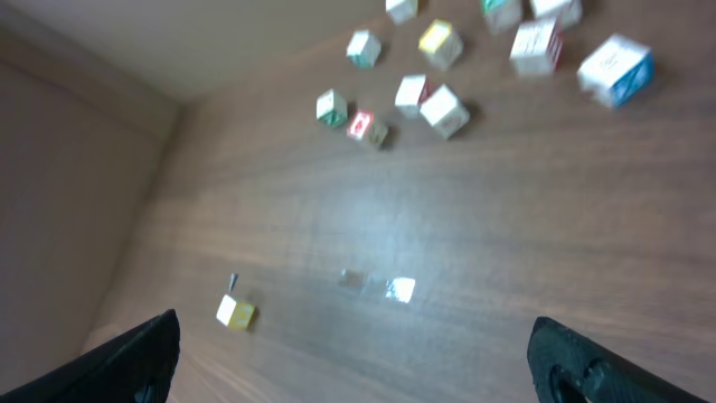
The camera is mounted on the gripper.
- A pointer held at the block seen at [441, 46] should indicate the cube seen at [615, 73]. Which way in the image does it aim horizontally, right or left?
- Right
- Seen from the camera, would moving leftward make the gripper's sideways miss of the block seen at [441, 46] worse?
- Yes
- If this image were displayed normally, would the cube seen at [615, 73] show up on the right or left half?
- Right
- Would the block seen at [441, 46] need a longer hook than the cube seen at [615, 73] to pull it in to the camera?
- Yes
